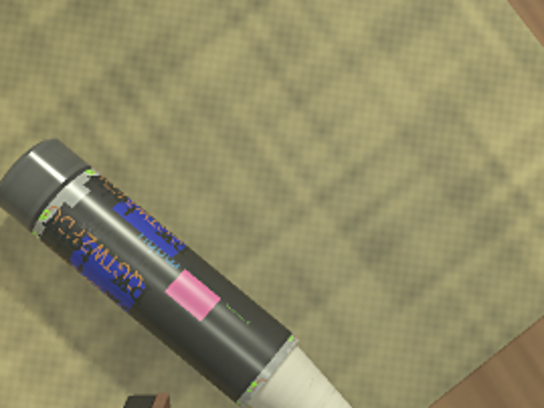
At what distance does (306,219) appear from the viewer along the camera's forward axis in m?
0.210

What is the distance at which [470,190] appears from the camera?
0.208m

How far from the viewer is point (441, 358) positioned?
20.7cm

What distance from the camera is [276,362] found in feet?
0.632

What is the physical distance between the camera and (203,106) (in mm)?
213

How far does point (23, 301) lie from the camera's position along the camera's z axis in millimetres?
213

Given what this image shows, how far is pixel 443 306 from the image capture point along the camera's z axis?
0.679ft
